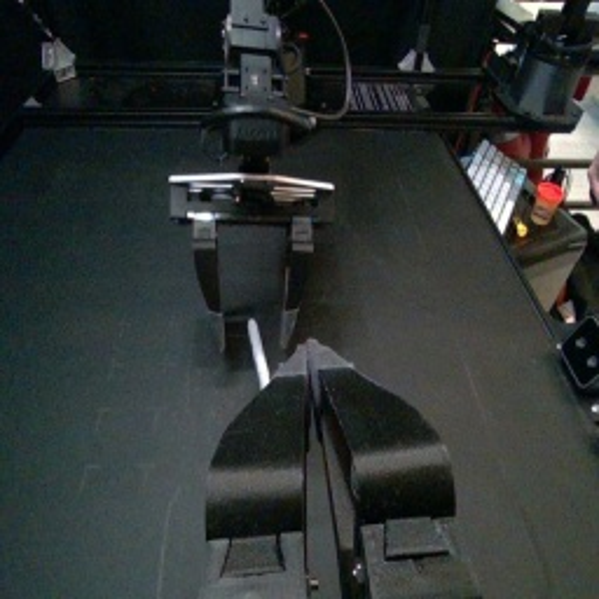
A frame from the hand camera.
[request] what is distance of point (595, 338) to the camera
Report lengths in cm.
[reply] It's 33.6 cm away.
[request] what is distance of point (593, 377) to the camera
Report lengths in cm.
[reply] It's 33.2 cm away.
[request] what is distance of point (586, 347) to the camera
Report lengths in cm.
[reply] It's 34.1 cm away.
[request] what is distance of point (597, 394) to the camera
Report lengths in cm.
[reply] It's 34.0 cm away.
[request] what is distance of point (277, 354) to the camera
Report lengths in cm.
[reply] It's 35.3 cm away.
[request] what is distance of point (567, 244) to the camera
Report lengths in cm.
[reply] It's 71.1 cm away.
